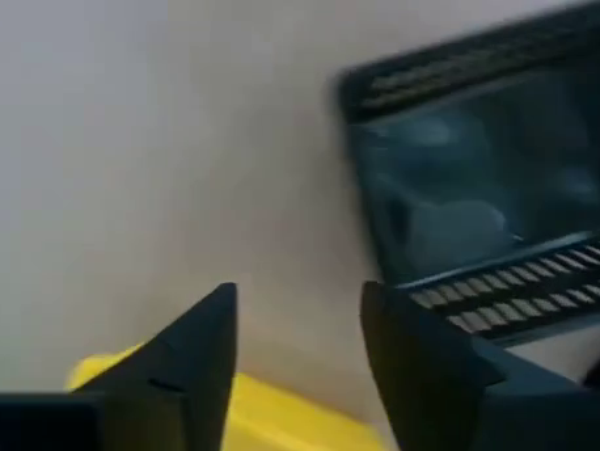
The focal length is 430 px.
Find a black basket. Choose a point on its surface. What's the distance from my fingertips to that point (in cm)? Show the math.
Where the fingertips would meet: at (311, 310), depth: about 10.9 cm
Black basket: at (518, 126), depth: about 19.2 cm
Ahead = object depth - fingertip depth = 19.2 - 10.9 = 8.3 cm
Right of the fingertips: about 10.2 cm
Down from the fingertips: about -6.9 cm
Distance = sqrt(ahead^2 + right^2 + down^2) = sqrt(8.3^2 + 10.2^2 + (-6.9)^2) = 14.9 cm
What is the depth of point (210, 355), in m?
0.072
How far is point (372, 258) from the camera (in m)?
0.206
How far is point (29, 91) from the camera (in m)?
0.200
